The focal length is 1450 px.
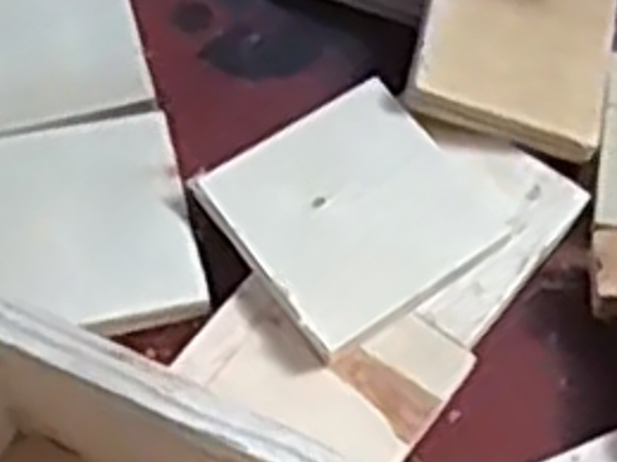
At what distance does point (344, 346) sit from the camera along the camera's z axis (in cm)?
54.3

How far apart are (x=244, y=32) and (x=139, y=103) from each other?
64 millimetres

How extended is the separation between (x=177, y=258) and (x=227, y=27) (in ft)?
0.408

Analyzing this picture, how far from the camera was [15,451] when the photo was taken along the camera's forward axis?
523 millimetres

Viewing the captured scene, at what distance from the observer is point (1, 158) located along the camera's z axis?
583 millimetres

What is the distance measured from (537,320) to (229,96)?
0.158 metres

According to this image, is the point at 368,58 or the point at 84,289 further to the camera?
the point at 368,58

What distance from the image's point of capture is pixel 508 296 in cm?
56.7

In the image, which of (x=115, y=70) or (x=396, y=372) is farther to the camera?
(x=115, y=70)

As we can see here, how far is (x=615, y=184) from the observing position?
589 mm

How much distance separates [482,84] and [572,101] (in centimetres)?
4.0

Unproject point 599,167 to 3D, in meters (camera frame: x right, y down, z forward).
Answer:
(0.120, -0.026, 0.594)

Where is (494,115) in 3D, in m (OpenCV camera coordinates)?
(0.076, -0.047, 0.591)

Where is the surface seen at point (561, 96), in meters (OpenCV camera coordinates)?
(0.105, -0.056, 0.598)

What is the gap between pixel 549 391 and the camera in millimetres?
549

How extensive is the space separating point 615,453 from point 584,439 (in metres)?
0.013

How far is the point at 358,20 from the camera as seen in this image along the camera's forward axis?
63.2cm

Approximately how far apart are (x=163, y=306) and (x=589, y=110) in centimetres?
19.4

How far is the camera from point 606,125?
60.0cm

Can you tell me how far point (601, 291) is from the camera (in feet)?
1.816
